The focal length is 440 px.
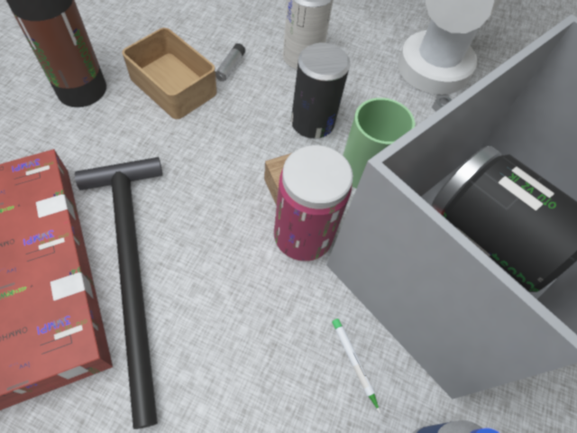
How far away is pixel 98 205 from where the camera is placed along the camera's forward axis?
569mm

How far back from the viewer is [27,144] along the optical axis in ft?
1.99

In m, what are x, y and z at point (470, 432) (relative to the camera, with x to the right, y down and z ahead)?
(0.145, 0.174, 0.364)

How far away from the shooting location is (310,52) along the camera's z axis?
561 millimetres

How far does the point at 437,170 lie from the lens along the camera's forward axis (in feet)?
1.83

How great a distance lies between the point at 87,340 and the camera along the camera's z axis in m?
0.44

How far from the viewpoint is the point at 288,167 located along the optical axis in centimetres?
44.5

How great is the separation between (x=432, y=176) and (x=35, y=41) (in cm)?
52.9

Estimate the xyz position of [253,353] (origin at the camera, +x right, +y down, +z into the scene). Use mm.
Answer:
(-40, 154, 495)

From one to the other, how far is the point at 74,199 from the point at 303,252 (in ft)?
1.02

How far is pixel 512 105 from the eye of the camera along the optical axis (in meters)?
0.57

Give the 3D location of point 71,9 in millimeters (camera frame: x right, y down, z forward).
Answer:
(-272, -259, 536)

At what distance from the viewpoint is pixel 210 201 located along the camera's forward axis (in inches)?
23.04

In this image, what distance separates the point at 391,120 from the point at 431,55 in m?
0.18

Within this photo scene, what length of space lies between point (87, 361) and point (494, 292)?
0.37m

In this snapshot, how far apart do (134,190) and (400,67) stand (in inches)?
18.03

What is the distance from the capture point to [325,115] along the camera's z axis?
602 mm
